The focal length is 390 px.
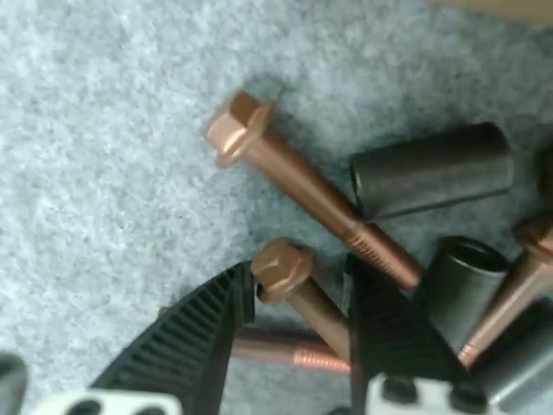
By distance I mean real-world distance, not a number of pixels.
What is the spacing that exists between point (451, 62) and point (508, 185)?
0.102ft

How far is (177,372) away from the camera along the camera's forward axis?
0.278 feet

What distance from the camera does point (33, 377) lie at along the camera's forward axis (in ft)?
0.499

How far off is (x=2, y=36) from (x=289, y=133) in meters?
0.072

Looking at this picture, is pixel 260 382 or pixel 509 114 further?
pixel 260 382

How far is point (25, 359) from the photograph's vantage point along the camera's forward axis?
0.147 meters

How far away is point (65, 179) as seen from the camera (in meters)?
0.109

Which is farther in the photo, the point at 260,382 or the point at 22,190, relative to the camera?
the point at 260,382

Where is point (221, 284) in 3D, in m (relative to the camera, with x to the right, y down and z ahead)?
(-0.015, 0.022, 0.112)

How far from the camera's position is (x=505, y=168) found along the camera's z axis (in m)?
0.086

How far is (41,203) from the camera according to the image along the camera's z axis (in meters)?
0.114

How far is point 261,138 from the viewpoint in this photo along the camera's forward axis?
3.53 inches

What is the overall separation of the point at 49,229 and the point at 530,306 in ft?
0.485

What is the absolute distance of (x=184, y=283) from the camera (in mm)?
125

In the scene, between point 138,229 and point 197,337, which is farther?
point 138,229

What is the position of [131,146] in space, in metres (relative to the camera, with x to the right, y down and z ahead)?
(-0.038, -0.016, 0.104)

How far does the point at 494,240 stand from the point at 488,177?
0.034 metres
